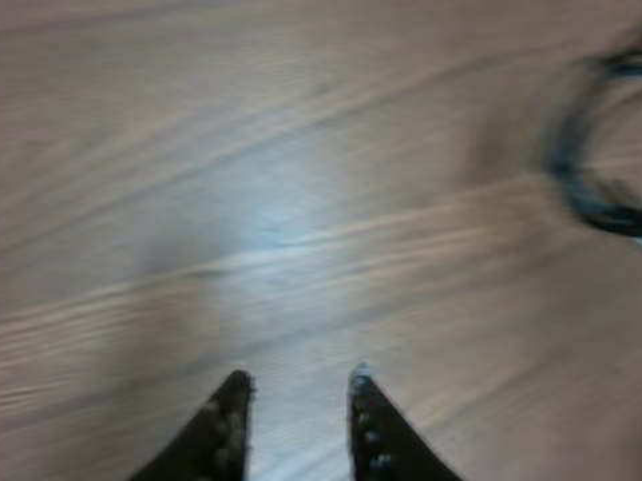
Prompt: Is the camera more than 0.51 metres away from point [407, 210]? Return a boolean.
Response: False

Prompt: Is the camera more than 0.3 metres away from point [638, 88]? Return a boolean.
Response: True

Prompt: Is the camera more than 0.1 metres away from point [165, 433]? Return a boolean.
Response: True

